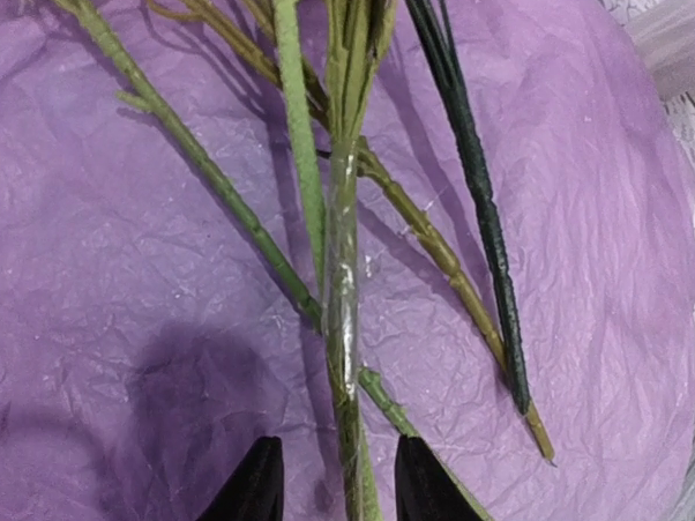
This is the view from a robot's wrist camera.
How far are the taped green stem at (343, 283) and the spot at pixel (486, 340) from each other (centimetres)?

7.1 centimetres.

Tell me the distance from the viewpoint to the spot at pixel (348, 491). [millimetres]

115 millimetres.

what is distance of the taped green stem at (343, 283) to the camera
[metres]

0.101 metres.

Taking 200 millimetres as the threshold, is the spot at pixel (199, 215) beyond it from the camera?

Nope.

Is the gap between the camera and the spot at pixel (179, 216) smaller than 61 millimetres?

Nope.

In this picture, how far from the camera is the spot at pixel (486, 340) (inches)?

5.6 inches.

